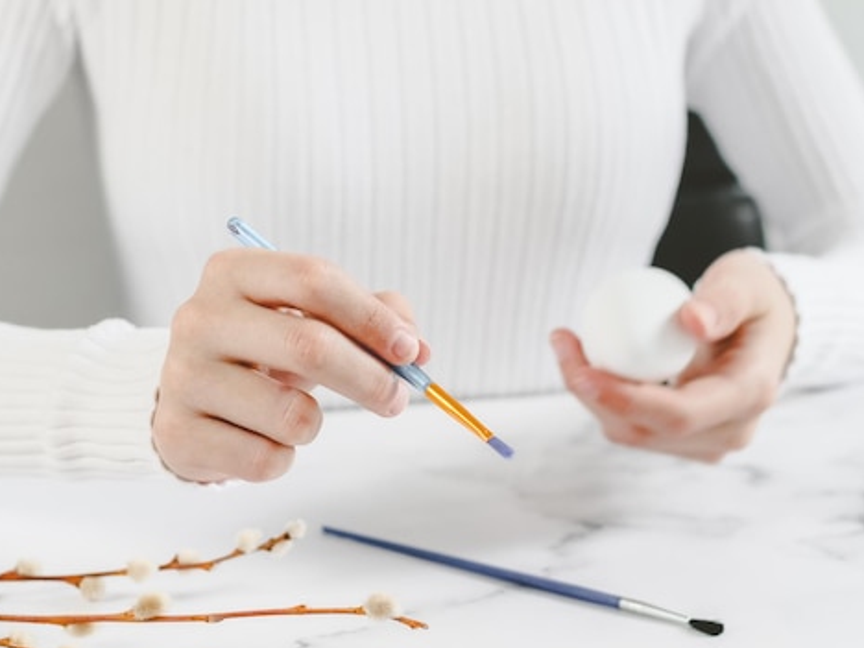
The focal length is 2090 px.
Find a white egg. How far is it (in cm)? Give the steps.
Position in the image: (637, 325)
Edge pixels: (626, 270), (647, 381)
Span in pixels = √((647 - 626)² + (381 - 270)²) = 113 px
Physical span ≈ 4.3 cm
Distance = focal length × physical span / span in pixels = 2090 × 4.3 / 113 = 79.5 cm
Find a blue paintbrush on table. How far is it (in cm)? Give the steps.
Position in the image: (536, 582)
Edge pixels: (325, 530), (720, 630)
Span in pixels = √((720 - 325)² + (630 - 530)²) = 407 px
Physical span ≈ 14.1 cm
Distance = focal length × physical span / span in pixels = 2090 × 14.1 / 407 = 72.4 cm
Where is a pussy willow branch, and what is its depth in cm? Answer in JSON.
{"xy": [128, 617], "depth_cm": 67.3}
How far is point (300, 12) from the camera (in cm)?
98.2
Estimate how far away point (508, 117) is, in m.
1.00
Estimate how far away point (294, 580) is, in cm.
74.6
